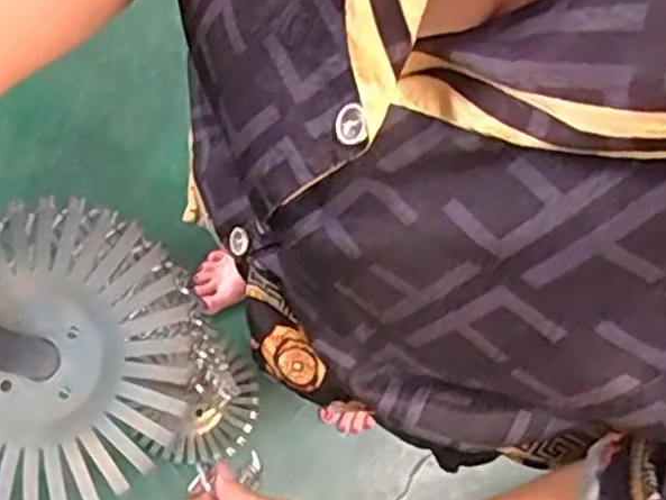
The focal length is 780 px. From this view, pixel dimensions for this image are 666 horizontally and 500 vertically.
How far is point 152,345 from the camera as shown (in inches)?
18.96

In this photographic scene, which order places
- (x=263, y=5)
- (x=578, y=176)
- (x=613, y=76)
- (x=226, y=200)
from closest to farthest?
(x=613, y=76) → (x=578, y=176) → (x=263, y=5) → (x=226, y=200)

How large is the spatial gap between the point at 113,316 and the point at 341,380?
0.171 metres

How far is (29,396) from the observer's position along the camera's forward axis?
1.554 feet

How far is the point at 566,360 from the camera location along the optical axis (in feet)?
0.879

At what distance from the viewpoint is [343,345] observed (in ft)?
1.299

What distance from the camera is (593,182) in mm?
237

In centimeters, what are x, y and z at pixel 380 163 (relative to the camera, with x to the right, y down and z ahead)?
(1.4, -2.8, 26.2)

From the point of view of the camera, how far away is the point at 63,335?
49.4 cm

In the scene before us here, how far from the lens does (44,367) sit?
47.4cm

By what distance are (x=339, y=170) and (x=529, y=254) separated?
65 mm

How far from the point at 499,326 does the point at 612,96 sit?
0.094 meters

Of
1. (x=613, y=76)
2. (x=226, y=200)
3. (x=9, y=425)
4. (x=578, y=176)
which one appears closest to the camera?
(x=613, y=76)

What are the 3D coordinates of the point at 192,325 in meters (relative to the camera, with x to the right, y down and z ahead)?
(-0.090, 0.048, 0.489)

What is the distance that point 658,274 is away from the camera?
0.240m

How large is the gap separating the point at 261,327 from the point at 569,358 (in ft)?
0.796

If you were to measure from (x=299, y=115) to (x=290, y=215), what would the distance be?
0.041 meters

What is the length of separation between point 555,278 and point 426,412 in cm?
16.2

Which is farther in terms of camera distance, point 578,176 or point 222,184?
point 222,184

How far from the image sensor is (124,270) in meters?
0.499

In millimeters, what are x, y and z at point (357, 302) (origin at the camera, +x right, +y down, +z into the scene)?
(8, 20, 298)

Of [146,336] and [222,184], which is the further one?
[146,336]

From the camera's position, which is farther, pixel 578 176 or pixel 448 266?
pixel 448 266
